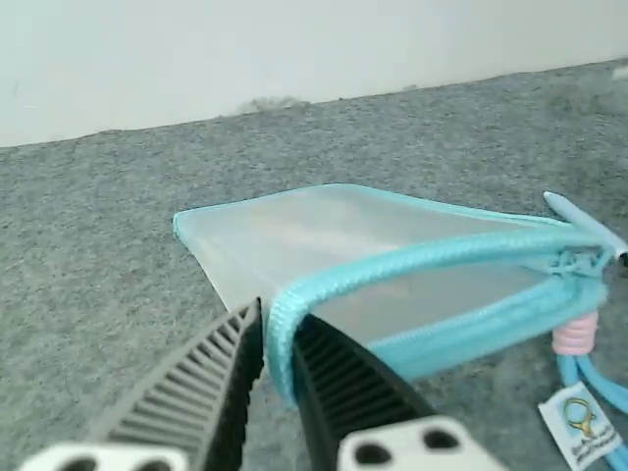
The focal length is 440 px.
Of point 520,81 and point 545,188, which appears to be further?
point 520,81

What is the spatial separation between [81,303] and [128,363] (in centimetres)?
6.0

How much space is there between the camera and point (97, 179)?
373 mm

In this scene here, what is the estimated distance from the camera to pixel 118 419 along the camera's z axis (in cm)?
8.2

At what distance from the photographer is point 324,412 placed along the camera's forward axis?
87 millimetres

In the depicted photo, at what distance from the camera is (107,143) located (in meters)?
0.42

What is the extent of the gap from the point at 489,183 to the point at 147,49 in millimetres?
310

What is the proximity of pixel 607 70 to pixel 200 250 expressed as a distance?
0.45 metres

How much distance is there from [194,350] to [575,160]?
13.60 inches

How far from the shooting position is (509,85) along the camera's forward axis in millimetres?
444

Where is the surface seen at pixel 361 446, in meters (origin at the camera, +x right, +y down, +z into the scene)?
(0.008, 0.034, 0.072)

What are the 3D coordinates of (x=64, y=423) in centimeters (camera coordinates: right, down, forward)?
(-12.0, 9.0, 21.5)

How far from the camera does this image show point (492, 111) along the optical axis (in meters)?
0.41

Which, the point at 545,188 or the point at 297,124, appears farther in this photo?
the point at 297,124

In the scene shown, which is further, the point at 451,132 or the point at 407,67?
the point at 407,67

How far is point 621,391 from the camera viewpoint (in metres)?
0.21

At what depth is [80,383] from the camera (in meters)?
0.23

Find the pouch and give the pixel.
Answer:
[324, 246]
